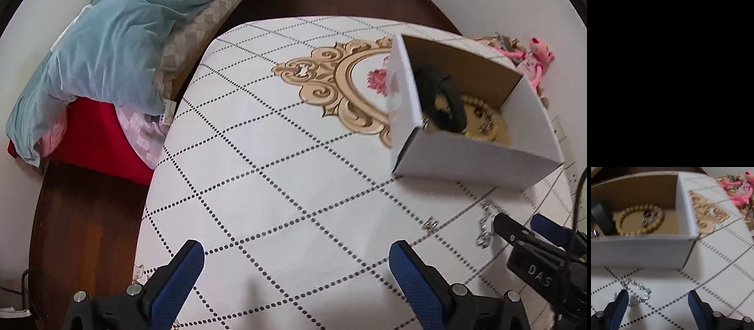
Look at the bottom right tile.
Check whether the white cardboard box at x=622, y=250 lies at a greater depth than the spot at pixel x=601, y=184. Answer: No.
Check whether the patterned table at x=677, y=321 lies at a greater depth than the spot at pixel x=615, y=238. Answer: Yes.
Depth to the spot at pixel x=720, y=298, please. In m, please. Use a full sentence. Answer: In camera coordinates, the spot at pixel x=720, y=298 has a depth of 0.126 m.
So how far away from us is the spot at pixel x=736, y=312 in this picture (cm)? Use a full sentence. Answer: The camera is separated from the spot at pixel x=736, y=312 by 11.7 cm.
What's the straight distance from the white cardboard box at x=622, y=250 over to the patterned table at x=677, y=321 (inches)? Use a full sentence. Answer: The patterned table at x=677, y=321 lies at a distance from the white cardboard box at x=622, y=250 of about 3.9 in.
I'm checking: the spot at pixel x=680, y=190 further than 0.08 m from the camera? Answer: Yes.
